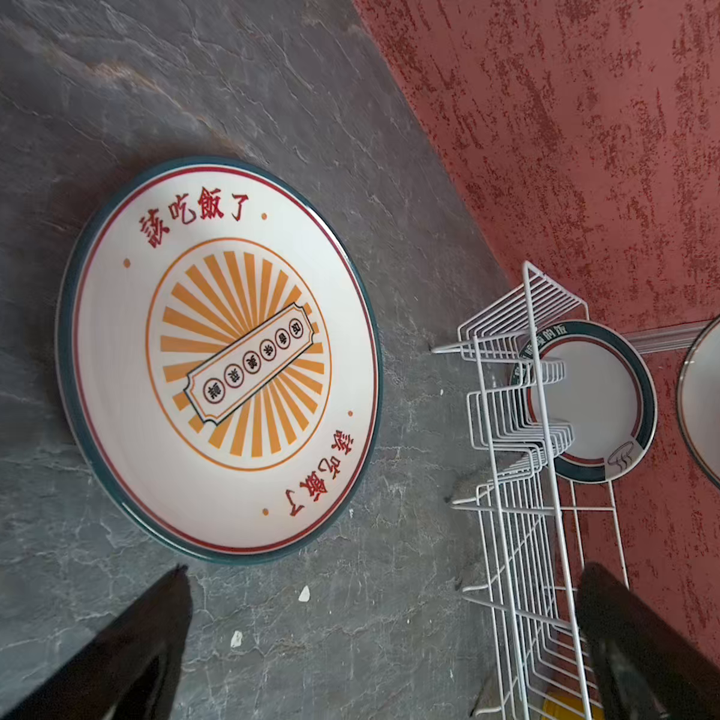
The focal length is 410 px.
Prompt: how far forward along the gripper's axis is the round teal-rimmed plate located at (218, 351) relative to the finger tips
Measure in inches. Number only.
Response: 5.3

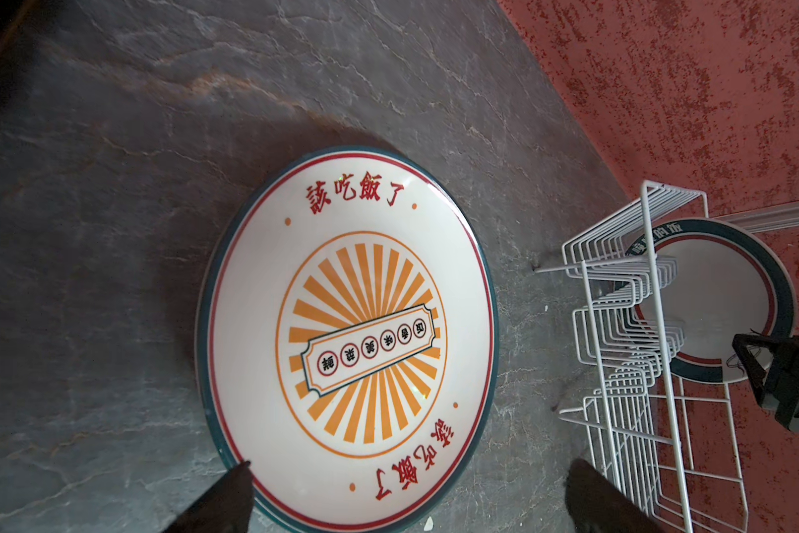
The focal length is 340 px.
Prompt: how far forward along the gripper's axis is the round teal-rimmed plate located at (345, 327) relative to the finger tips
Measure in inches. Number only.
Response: 4.1

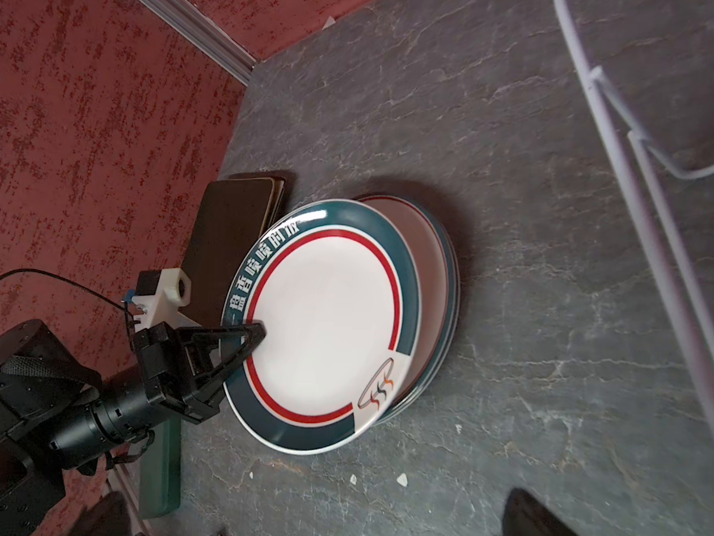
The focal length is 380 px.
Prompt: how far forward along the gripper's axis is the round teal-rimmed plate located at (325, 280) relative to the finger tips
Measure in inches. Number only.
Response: 10.2

